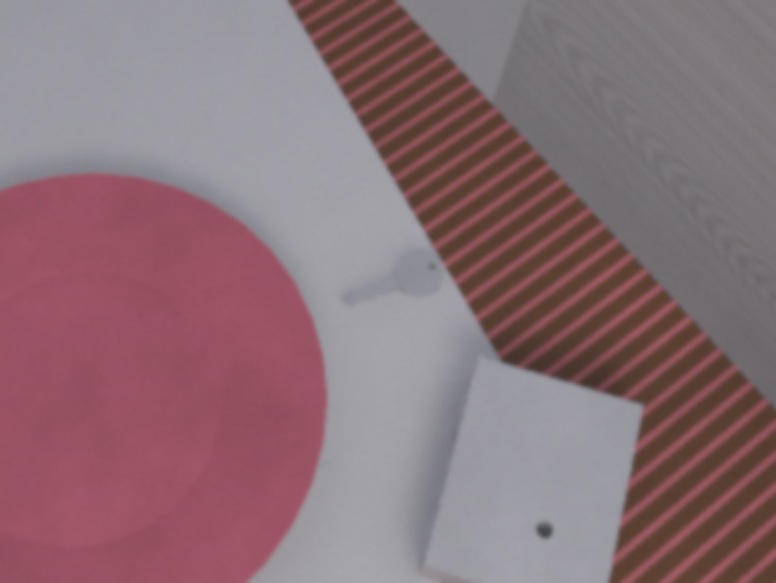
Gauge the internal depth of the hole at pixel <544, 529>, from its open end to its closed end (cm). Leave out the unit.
1.2
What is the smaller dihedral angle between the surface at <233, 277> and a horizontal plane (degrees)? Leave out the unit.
10
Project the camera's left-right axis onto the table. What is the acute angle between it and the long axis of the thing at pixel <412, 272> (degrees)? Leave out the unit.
22
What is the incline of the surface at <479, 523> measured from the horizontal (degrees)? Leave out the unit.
0
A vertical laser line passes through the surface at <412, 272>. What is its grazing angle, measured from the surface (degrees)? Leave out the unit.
90
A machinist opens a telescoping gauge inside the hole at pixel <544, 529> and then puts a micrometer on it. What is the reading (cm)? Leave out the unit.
0.8
